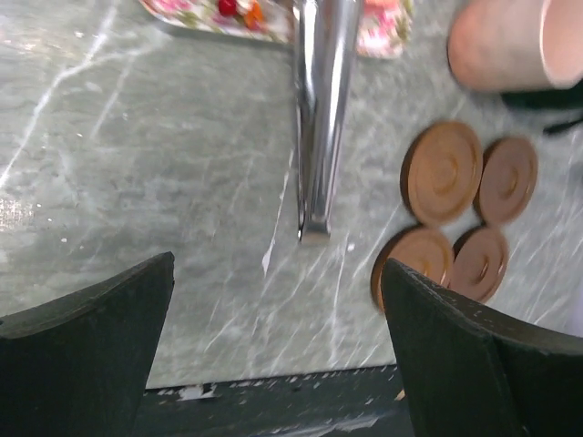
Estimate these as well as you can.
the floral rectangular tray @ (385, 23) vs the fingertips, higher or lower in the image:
Higher.
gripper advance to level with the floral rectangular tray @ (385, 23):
237 millimeters.
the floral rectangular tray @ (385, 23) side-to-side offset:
Right 83 millimeters.
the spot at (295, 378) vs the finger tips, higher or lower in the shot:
Lower.
